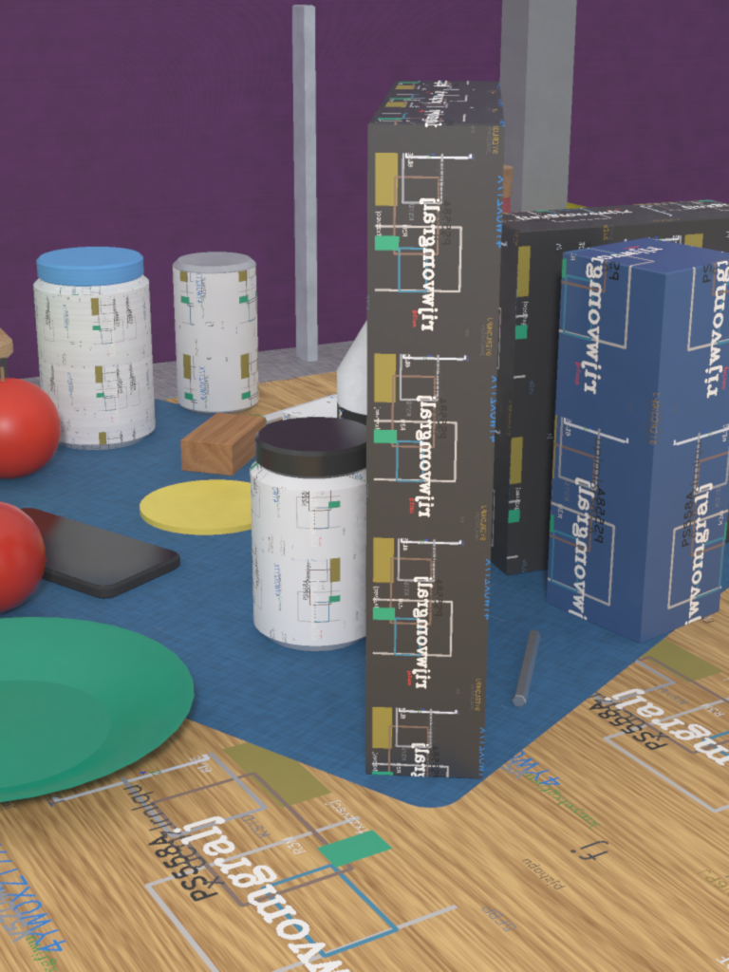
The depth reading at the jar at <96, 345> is 44.0 inches.
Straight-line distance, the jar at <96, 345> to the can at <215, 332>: 4.7 inches.
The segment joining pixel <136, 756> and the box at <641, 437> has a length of 12.3 inches.
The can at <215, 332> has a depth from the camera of 47.5 inches.
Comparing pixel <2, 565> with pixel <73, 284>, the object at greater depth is pixel <73, 284>.
